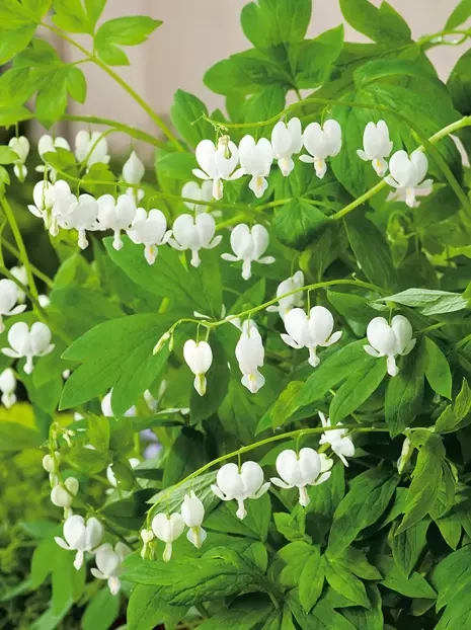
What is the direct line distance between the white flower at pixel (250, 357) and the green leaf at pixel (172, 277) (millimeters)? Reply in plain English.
Somewhere around 91 mm.
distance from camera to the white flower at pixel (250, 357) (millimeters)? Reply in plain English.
That's 595 mm.
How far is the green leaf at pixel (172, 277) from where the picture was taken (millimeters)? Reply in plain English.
670 mm from the camera.
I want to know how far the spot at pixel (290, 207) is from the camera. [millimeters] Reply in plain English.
Roughly 638 mm from the viewpoint.
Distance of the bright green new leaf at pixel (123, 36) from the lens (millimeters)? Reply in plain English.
Around 697 mm.
